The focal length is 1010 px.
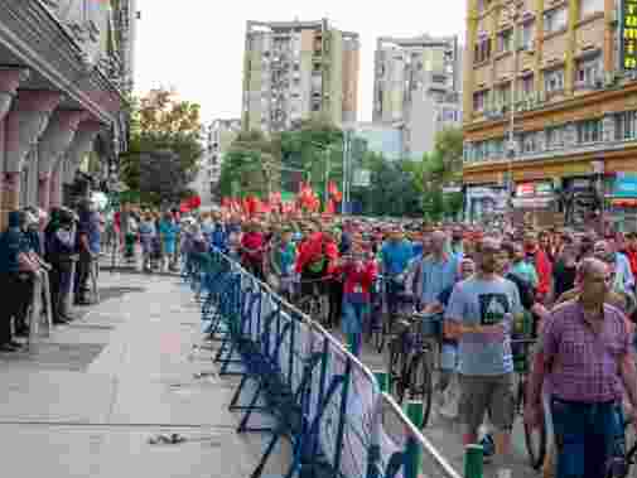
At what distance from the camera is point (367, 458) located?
4.55 meters

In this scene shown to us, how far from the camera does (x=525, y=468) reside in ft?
27.1

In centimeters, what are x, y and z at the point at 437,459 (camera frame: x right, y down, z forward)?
(40, 75, 341)

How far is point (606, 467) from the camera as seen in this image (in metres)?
6.04

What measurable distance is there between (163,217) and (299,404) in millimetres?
31563

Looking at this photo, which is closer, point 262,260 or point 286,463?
point 286,463

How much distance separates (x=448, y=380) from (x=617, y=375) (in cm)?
429

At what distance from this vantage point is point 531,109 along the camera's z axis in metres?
53.8

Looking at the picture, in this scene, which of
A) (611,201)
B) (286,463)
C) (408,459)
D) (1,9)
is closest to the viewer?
(408,459)

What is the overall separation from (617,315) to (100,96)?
1917 centimetres

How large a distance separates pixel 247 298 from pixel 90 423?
3.19 m

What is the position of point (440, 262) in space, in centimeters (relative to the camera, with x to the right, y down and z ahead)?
(135, 27, 1111)

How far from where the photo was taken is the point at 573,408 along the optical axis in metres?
6.02

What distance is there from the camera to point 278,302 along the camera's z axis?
30.5 feet

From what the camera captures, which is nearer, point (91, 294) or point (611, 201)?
point (91, 294)

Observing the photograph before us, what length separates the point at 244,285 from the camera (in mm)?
12334

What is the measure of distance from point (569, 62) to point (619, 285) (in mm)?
38918

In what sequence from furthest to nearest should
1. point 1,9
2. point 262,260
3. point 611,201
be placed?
point 611,201, point 262,260, point 1,9

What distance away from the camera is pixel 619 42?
43.0m

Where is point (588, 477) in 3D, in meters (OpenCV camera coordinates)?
(1.65, 1.45, 6.05)

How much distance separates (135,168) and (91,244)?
2561cm

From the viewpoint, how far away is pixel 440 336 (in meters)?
10.8
